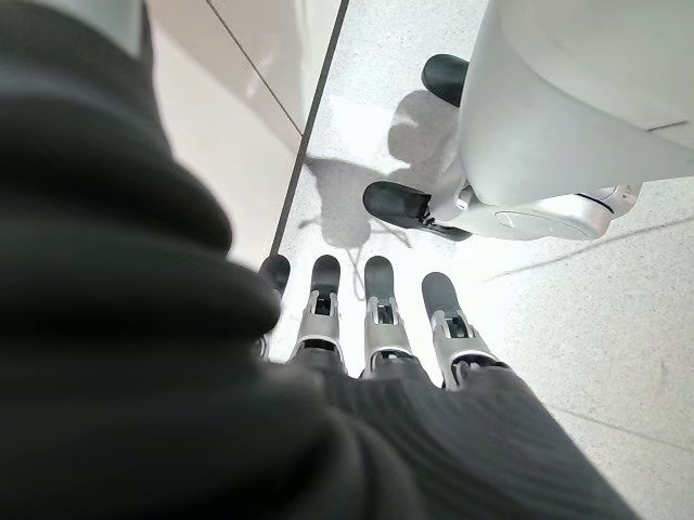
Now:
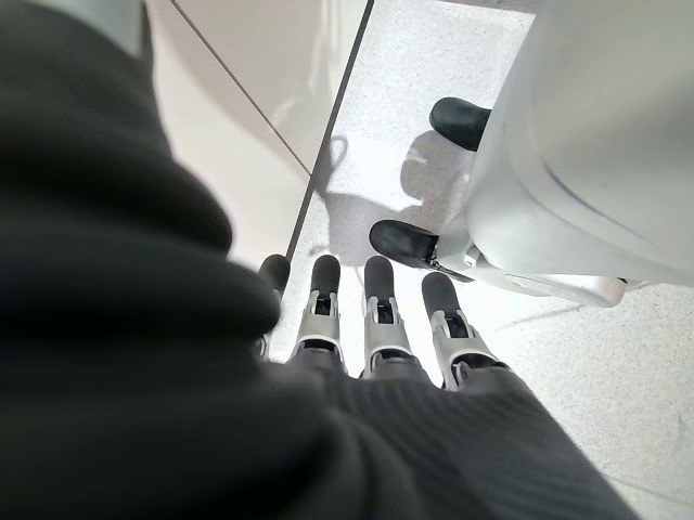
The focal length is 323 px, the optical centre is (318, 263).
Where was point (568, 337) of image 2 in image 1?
[556, 290]
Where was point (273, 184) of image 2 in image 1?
[266, 144]
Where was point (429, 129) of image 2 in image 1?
[421, 88]
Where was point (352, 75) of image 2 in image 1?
[342, 33]
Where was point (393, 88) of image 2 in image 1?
[383, 45]
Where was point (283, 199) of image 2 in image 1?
[276, 161]
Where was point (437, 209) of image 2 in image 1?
[430, 169]
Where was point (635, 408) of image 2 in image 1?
[620, 356]
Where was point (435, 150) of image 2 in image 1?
[427, 109]
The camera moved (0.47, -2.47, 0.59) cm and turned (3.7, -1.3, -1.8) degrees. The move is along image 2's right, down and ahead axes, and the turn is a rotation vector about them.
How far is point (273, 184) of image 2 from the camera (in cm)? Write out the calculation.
Same point in image 1: (266, 144)
Lens distortion: small
With the camera's turn undone = (266, 144) rotated by (-3.7, 1.3, 1.8) degrees = (278, 166)
Disparity in y = 166 − 184 = -18 px
Pixels from centre = 166 − 263 = -97 px
Depth = (focal length × move down − pixels from centre × move ahead) / disparity = (323 × (-2.47) − (-97) × 0.59) / (-18) = (-797.81 − (-57.23)) / (-18) = -740.58 / (-18) = 41.1 cm
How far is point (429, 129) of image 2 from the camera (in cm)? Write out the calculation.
Same point in image 1: (421, 88)
Lens distortion: small
With the camera's turn undone = (421, 88) rotated by (-3.7, 1.3, 1.8) degrees = (431, 116)
Disparity in y = 116 − 129 = -13 px
Pixels from centre = 116 − 263 = -147 px
Depth = (focal length × move down − pixels from centre × move ahead) / disparity = (323 × (-2.47) − (-147) × 0.59) / (-13) = (-797.81 − (-86.73)) / (-13) = -711.08 / (-13) = 54.7 cm
